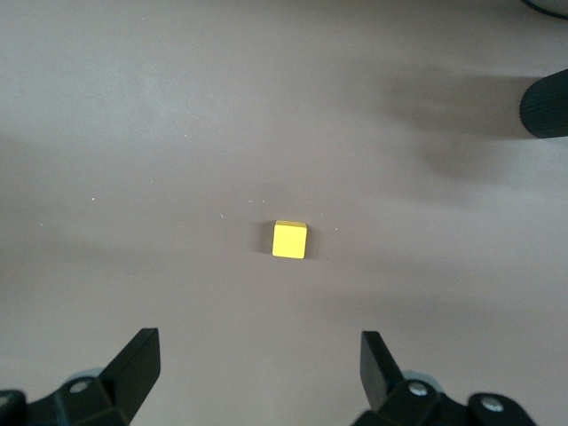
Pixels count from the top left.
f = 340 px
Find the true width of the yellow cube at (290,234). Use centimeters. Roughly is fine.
Approx. 5 centimeters
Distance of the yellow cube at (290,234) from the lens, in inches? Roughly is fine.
Approx. 21 inches
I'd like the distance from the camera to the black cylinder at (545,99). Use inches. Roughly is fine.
Approx. 19 inches
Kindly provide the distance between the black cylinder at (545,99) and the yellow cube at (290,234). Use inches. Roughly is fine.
Approx. 16 inches
